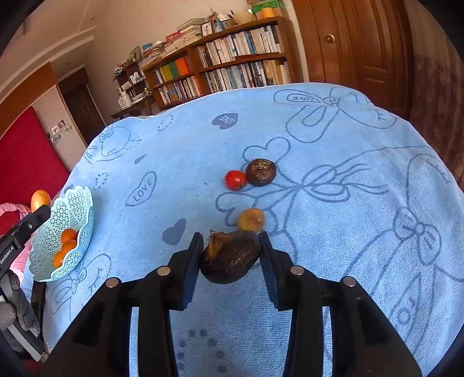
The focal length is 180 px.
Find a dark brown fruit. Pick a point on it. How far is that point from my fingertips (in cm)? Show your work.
Where the fingertips would meet: at (231, 240), depth ≈ 12.9 cm
Dark brown fruit: at (230, 257), depth ≈ 9.2 cm
Ahead = object depth - fingertip depth = 9.2 - 12.9 = -3.7 cm
Right of the fingertips ≈ -0.1 cm
Down from the fingertips ≈ -0.1 cm
Distance = sqrt(ahead^2 + right^2 + down^2) = sqrt((-3.7)^2 + (-0.1)^2 + (-0.1)^2) = 3.7 cm
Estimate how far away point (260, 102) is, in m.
0.409
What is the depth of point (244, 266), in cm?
9.3
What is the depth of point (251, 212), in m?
0.172
